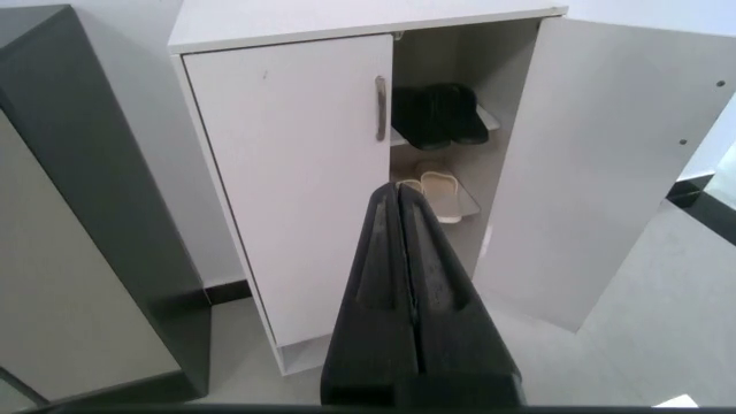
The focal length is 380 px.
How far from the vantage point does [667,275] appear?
1.042 m

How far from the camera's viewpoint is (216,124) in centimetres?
44.0

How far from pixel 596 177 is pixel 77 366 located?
2.948 feet

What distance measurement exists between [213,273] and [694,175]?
157.8 cm

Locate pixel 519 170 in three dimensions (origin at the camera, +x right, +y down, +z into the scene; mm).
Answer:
(257, -70, 626)

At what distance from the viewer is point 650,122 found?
500 mm

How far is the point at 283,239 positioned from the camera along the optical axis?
0.579 m

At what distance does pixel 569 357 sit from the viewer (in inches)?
34.57

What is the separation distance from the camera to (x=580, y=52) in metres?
0.490

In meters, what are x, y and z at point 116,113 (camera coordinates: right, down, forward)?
(-0.414, -0.166, 0.621)

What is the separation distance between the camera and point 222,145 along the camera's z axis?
0.458 metres

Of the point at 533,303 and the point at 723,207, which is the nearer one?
the point at 533,303

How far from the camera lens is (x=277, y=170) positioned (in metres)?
0.500

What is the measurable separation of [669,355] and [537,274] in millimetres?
477

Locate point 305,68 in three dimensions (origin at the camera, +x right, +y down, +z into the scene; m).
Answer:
(-0.069, -0.165, 0.427)

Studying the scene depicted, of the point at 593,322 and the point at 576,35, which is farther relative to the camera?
the point at 593,322

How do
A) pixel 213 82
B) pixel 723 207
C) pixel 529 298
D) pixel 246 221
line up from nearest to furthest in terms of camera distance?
pixel 213 82 < pixel 246 221 < pixel 529 298 < pixel 723 207

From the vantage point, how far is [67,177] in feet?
1.456

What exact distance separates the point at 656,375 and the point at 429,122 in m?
0.803

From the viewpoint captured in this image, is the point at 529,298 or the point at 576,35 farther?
the point at 529,298

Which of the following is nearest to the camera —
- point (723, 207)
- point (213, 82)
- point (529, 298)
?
point (213, 82)

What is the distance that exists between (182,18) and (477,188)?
56.2 cm

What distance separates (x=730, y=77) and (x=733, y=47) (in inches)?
1.36
